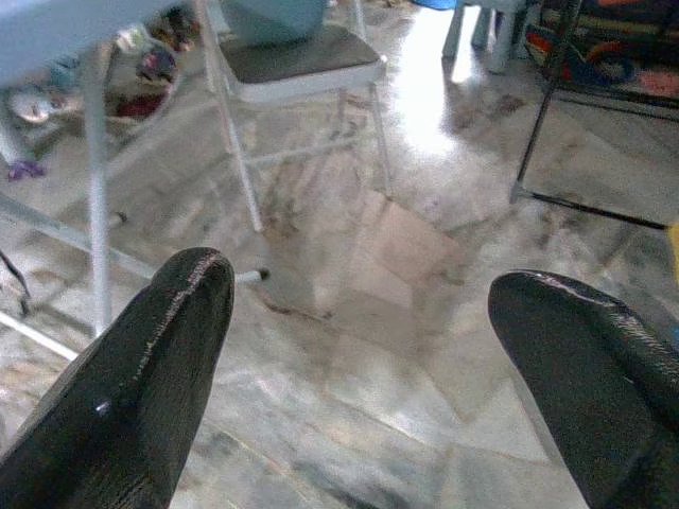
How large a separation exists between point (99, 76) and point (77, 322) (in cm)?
61.7

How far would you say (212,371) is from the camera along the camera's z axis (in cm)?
9.4

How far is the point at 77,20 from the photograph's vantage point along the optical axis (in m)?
0.368

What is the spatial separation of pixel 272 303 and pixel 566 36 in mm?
997

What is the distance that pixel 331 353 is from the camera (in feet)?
3.052

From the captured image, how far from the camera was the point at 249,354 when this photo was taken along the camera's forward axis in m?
0.927

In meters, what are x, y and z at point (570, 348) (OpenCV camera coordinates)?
(0.040, 0.017, 0.076)

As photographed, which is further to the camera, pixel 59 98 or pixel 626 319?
pixel 59 98

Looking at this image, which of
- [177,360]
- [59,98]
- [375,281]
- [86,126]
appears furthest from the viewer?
[59,98]

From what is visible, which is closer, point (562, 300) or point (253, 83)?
point (562, 300)

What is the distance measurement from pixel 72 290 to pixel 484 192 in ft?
3.734

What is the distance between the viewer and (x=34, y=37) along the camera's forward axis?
0.342 meters

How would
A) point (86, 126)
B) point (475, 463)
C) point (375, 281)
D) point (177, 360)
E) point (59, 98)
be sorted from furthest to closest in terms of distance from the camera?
point (59, 98) → point (375, 281) → point (475, 463) → point (86, 126) → point (177, 360)

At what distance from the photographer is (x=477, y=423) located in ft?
2.743

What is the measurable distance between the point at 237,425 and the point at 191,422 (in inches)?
32.48

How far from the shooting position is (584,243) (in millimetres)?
1156

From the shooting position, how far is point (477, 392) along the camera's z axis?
2.874 ft

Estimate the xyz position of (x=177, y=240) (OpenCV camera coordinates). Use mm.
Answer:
(-447, -37, 1163)

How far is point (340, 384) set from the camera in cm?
88.5

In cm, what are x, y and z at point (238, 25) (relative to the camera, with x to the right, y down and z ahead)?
(-25.8, -55.6, 105.2)

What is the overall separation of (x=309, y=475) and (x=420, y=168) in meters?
0.959

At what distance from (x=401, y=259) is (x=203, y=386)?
104.5cm

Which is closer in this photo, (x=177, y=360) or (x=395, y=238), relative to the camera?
(x=177, y=360)
